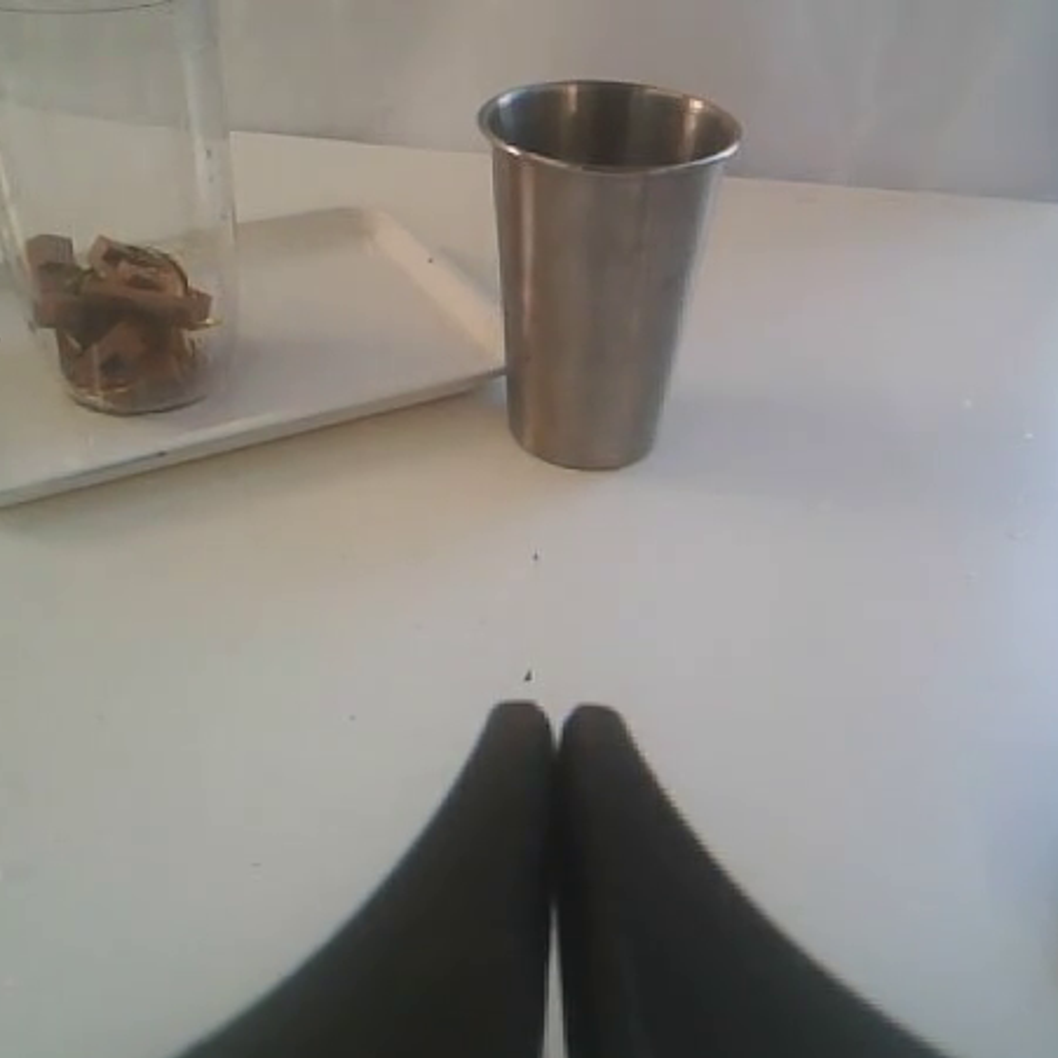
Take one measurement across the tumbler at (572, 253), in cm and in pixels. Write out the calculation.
Real size ≈ 14.1 cm
Edge pixels: (518, 444), (622, 83)
Size in the image = √((622 − 518)² + (444 − 83)²) = 376 px
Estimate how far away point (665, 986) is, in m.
0.068
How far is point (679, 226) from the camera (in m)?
0.378
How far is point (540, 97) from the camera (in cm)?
41.3
